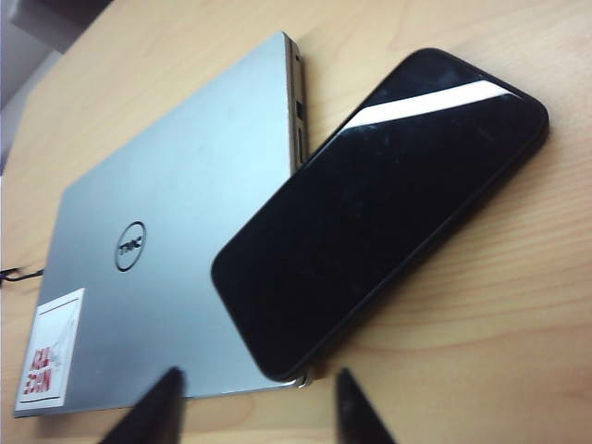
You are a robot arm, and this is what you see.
Between the phone at (379,204) and the spot at (5,372), the distance is forty-eight centimetres.
By my estimate, the phone at (379,204) is nineteen centimetres from the camera.
A straight line from the spot at (449,313) to the spot at (368,70) would be fifteen centimetres long.
Relative to the camera, the spot at (449,313) sits at a depth of seventeen centimetres.
From the viewpoint of this photo, the spot at (109,413) is thirty-one centimetres away.
The scene depth at the spot at (398,118) is twenty centimetres.
